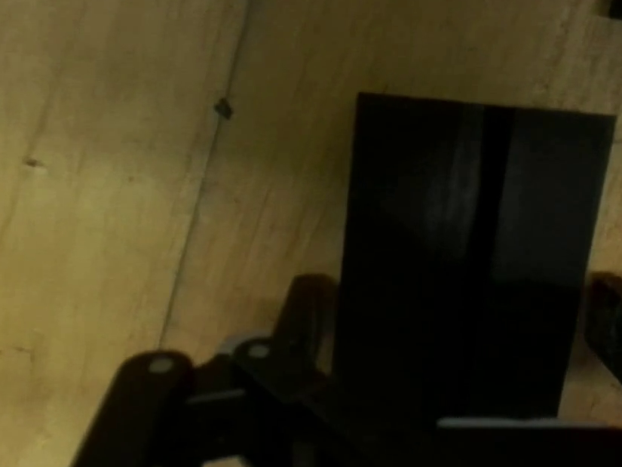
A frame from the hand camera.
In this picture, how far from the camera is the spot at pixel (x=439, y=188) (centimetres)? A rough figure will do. 14
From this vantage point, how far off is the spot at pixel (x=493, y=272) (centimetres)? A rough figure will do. 14
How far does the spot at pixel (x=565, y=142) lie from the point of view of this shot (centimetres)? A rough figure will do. 13
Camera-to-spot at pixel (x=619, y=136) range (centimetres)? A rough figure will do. 14
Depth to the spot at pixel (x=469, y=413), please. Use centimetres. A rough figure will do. 15
